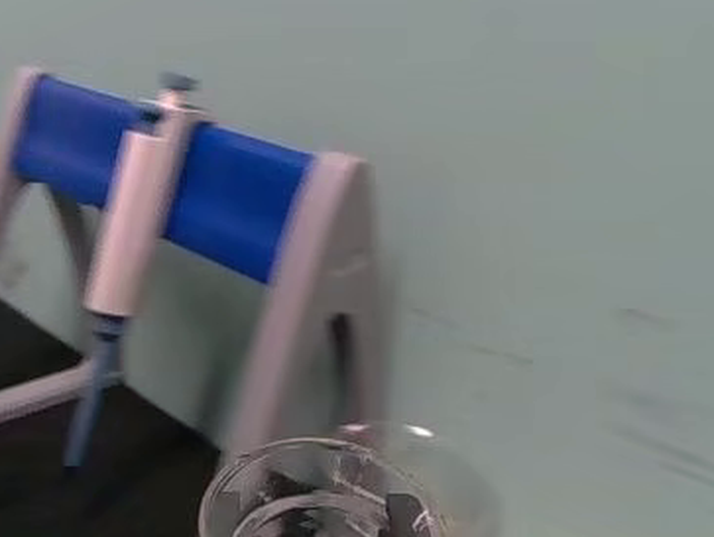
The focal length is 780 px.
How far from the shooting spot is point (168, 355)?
2.074 ft

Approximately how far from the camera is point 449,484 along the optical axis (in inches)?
17.17

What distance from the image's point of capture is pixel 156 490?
54.0 centimetres

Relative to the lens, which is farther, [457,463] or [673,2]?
[457,463]

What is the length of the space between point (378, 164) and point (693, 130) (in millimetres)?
174

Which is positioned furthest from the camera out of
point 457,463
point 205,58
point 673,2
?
point 205,58

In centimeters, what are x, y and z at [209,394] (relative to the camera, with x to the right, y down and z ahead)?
(-11.8, 10.0, 60.9)

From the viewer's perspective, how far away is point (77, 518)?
0.497 metres

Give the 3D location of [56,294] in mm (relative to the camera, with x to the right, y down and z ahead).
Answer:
(-294, 25, 730)

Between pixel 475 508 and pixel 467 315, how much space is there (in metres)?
0.106

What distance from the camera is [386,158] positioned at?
1.521 ft

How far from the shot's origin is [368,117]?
18.35 inches

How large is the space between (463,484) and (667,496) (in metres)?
0.101

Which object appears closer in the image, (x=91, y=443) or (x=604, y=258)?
(x=604, y=258)

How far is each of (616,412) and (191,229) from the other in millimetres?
241

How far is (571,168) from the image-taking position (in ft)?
1.302

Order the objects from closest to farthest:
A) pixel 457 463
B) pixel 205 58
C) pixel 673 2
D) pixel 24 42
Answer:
pixel 673 2 < pixel 457 463 < pixel 205 58 < pixel 24 42

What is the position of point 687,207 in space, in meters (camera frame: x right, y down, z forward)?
(0.148, -0.028, 0.367)

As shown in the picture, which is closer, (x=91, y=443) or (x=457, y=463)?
(x=457, y=463)

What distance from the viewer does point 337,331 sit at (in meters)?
0.421

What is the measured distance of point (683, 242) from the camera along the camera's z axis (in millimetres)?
371

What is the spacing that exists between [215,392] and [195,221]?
0.222 meters

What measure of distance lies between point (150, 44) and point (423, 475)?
371 mm
